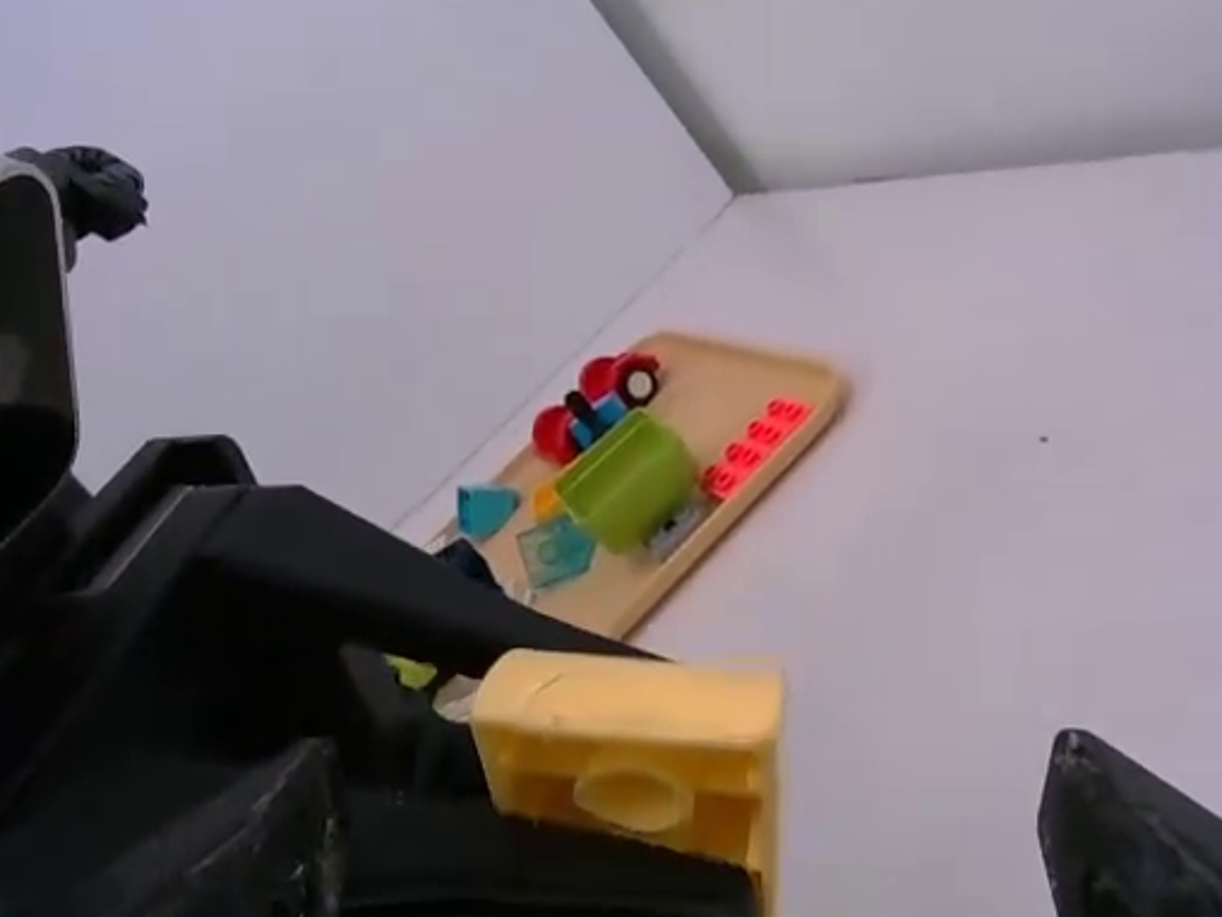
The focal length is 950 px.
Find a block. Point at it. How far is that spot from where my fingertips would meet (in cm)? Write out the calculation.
Where the fingertips would meet: pixel (696, 788), depth ≈ 9.5 cm
Block: pixel (647, 750), depth ≈ 9.5 cm
Forward = object depth - fingertip depth = 9.5 - 9.5 = 0.0 cm
Right of the fingertips ≈ -0.5 cm
Down from the fingertips ≈ -0.4 cm
Straight-line distance = sqrt(forward^2 + right^2 + down^2) = sqrt(0.0^2 + (-0.5)^2 + (-0.4)^2) = 0.6 cm
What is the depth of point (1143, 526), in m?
0.298
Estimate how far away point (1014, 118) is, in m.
0.550
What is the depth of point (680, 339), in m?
0.650
